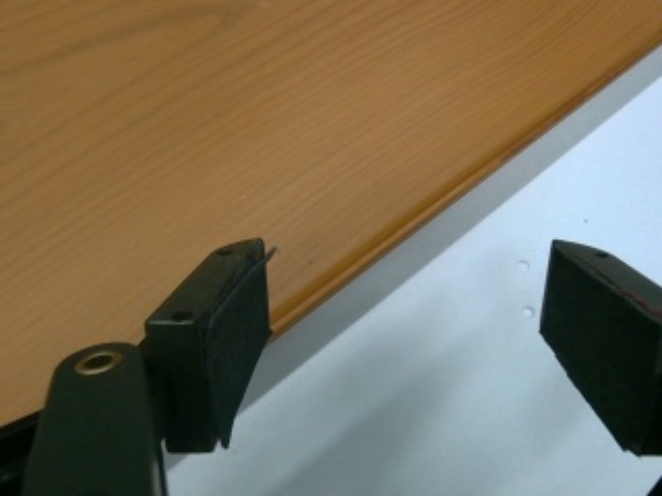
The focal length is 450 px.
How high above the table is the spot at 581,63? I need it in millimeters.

0

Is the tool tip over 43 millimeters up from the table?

No

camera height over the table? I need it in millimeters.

134

